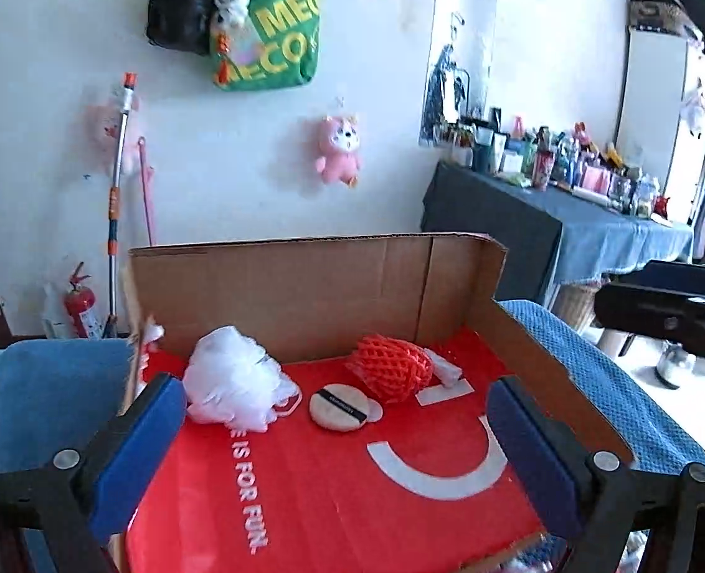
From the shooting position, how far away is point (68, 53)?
79.7cm

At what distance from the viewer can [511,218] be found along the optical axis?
1.095 m

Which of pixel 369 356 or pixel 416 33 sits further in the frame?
pixel 416 33

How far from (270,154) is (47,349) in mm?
1033

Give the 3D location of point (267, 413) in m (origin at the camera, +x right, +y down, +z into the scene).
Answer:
(-0.070, 0.106, 0.302)

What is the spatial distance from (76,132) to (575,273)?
1.640 metres

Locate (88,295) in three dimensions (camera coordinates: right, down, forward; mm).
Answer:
(-962, 43, 1171)

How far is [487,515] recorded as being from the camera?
0.252 meters

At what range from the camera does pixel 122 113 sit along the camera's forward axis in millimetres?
901

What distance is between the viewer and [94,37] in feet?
2.648

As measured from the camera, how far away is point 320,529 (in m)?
0.236

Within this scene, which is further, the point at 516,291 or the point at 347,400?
the point at 516,291

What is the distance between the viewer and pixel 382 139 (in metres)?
1.337

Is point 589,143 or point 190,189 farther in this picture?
point 589,143

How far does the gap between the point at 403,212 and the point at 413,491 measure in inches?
52.67

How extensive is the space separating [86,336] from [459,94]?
68.03 inches

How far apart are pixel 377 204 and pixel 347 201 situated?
123 millimetres

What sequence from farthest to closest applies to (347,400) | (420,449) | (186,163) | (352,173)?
1. (352,173)
2. (186,163)
3. (347,400)
4. (420,449)

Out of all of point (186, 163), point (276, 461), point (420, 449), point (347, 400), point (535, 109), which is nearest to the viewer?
point (276, 461)

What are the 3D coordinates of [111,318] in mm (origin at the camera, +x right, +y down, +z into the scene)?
(-866, 124, 1193)

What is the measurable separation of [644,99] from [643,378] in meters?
1.487

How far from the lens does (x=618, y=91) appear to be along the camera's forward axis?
5.226 ft

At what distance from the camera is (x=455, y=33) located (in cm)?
120.6
